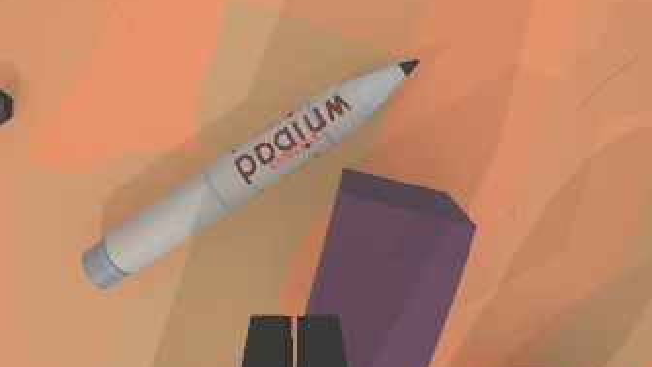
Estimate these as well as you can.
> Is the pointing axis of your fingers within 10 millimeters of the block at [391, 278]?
no
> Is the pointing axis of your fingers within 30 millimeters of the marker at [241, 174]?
yes
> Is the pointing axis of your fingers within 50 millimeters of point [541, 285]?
no
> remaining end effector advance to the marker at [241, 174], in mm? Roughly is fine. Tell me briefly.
64 millimeters or so.
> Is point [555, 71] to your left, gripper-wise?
no
